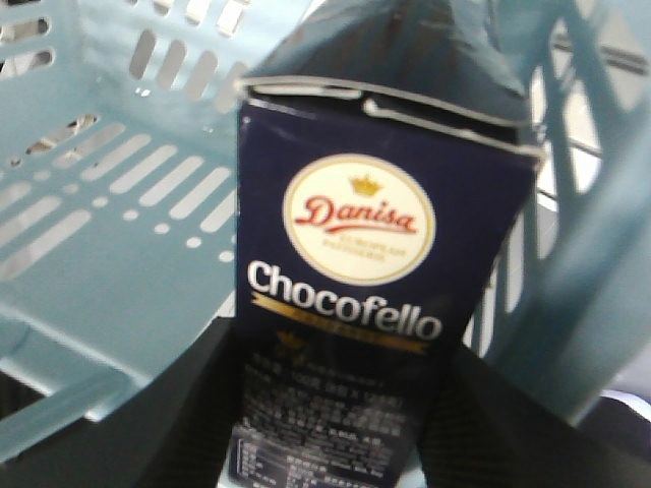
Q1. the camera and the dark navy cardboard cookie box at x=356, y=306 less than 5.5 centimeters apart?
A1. No.

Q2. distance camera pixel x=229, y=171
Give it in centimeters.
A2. 29.1 centimeters.

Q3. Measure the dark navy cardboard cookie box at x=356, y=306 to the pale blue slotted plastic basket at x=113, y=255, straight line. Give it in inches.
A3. 7.8 inches.

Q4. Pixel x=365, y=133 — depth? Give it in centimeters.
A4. 6.7 centimeters.

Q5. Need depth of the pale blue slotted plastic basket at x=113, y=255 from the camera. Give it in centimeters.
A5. 24.8 centimeters.

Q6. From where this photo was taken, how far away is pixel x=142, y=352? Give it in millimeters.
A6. 196 millimeters.

